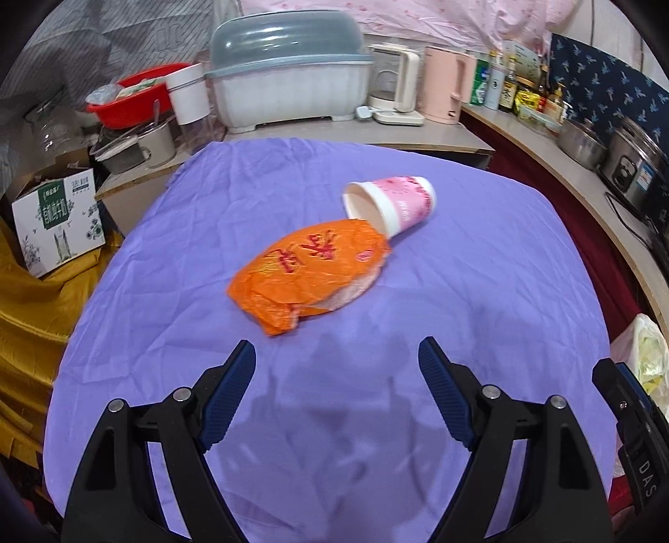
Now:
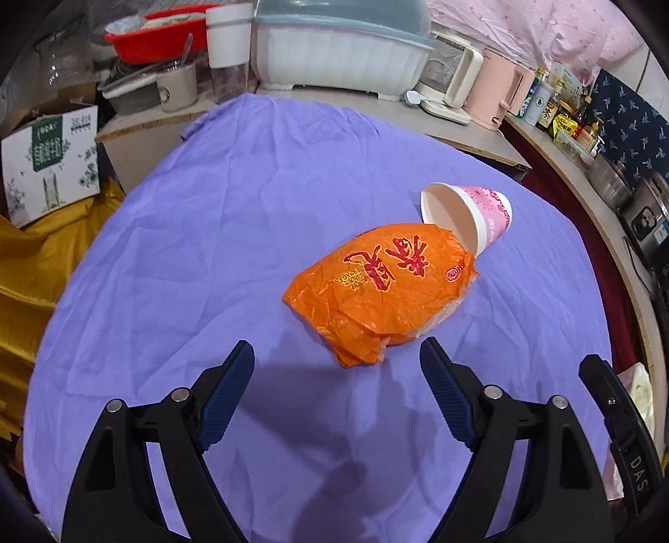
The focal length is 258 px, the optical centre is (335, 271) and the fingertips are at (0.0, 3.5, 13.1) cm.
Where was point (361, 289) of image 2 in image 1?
[273, 274]
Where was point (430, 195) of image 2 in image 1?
[353, 195]
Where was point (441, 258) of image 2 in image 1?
[353, 244]
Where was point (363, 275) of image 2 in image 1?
[276, 264]
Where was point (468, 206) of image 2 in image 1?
[373, 195]
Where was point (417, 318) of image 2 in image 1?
[321, 291]
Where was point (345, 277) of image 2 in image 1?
[262, 268]
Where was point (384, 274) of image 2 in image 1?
[294, 262]
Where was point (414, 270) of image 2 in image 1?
[323, 256]
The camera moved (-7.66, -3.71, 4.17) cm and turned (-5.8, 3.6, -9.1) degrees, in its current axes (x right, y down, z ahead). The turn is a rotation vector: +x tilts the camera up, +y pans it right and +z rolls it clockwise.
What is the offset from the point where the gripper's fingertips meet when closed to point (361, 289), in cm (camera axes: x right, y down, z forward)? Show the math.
In image 1: (273, 274)
Lens distortion: small
Without the rotation = (273, 274) rotated by (5.8, -3.6, 9.1) degrees = (258, 236)
Shift in x = 258 - 361 = -103 px
Pixels from centre = 258 - 335 = -77 px
Depth = (focal length * move right - pixels from centre * move ahead) / shift = (258 * (-7.66) - (-77) * 4.17) / (-103) = (-1976.28 - (-321.09)) / (-103) = -1655.19 / (-103) = 16.1 cm
Right of the camera = (x - centre x) * depth / focal length = (361 - 335) * 16.1 / 258 = 1.6 cm
Down from the camera = (y - centre y) * depth / focal length = (289 - 271) * 16.1 / 258 = 1.1 cm
From the fingertips = (right, down, depth) - fingertips = (1.6, 1.1, 16.1) - (0.0, 3.5, 13.1) = (1.6, -2.4, 3.0) cm
Would the fingertips close on that exact spot? no
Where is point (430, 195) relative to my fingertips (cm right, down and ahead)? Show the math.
In image 1: (353, 195)
Lens distortion: too large to triangulate
Estimated depth: about 22.6 cm
Right of the camera: about 9.1 cm
Down from the camera: about -7.2 cm
From the fingertips = (right, down, depth) - fingertips = (9.1, -7.2, 22.6) - (0.0, 3.5, 13.1) = (9.1, -10.7, 9.5) cm
Would the fingertips close on that exact spot? no
